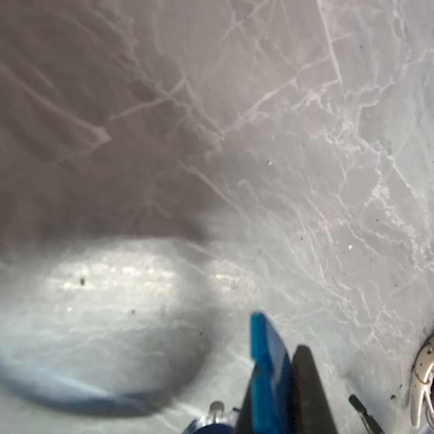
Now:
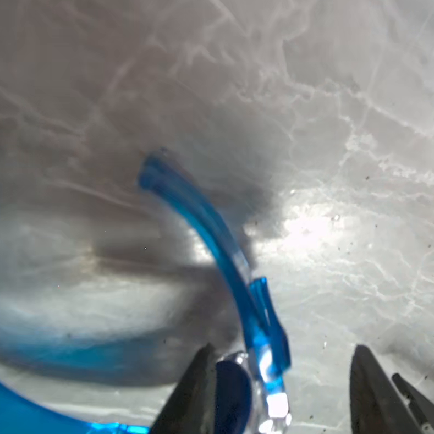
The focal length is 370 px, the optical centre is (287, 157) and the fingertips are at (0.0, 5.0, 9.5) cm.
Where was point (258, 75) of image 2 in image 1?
[341, 125]
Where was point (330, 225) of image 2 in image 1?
[344, 252]
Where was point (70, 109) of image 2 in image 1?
[224, 113]
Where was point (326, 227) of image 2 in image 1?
[341, 253]
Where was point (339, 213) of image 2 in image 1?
[352, 243]
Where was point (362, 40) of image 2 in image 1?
[402, 121]
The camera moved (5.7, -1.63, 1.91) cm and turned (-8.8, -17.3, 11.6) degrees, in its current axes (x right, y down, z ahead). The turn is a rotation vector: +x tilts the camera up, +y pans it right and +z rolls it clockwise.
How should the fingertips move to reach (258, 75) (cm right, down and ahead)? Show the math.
Match in image 1: (341, 125)
Lens distortion: small
Without the rotation = (341, 125) rotated by (8.8, 17.3, -11.6) degrees = (452, 37)
Parallax in x = 452 − 258 = 194 px
Pixels from centre = 452 − 287 = 165 px
Depth = (focal length × move right − pixels from centre × move ahead) ÷ parallax = (370 × 5.7 − 165 × 1.91) ÷ 194 = (2109 − 315.15) ÷ 194 = 1793.85 ÷ 194 = 9.2 cm
Right of the camera ≈ -0.7 cm
Down from the camera ≈ -1.9 cm
From the fingertips = (right, down, depth) − fingertips = (-0.7, -1.9, 9.2) − (0.0, 5.0, 9.5) = (-0.7, -6.9, -0.3) cm
Would the fingertips close on that exact spot? no
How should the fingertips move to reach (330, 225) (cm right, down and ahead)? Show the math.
Match in image 1: (344, 252)
Lens distortion: small
Without the rotation = (344, 252) rotated by (8.8, 17.3, -11.6) degrees = (478, 174)
Parallax in x = 478 − 330 = 148 px
Pixels from centre = 478 − 287 = 191 px
Depth = (focal length × move right − pixels from centre × move ahead) ÷ parallax = (370 × 5.7 − 191 × 1.91) ÷ 148 = (2109 − 364.81) ÷ 148 = 1744.19 ÷ 148 = 11.8 cm
Right of the camera ≈ 1.4 cm
Down from the camera ≈ 2.0 cm
From the fingertips = (right, down, depth) − fingertips = (1.4, 2.0, 11.8) − (0.0, 5.0, 9.5) = (1.4, -3.0, 2.3) cm
Would the fingertips close on that exact spot? no
